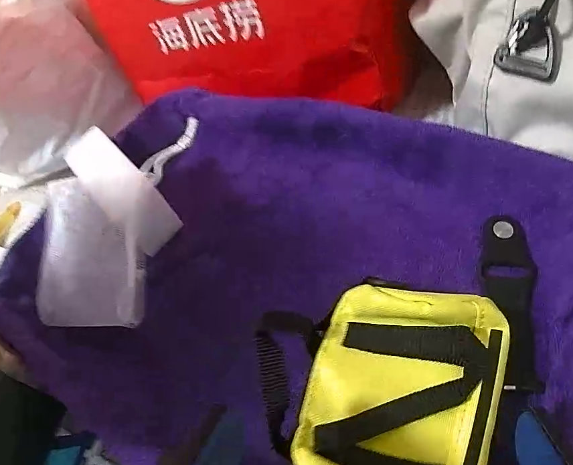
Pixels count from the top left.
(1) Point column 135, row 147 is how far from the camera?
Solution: Around 30.7 cm.
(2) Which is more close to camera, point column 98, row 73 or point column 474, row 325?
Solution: Point column 474, row 325.
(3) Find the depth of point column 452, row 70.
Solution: Around 23.1 cm.
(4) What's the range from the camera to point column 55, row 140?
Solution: Around 33.6 cm.
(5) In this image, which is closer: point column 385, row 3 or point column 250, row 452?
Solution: Point column 250, row 452.
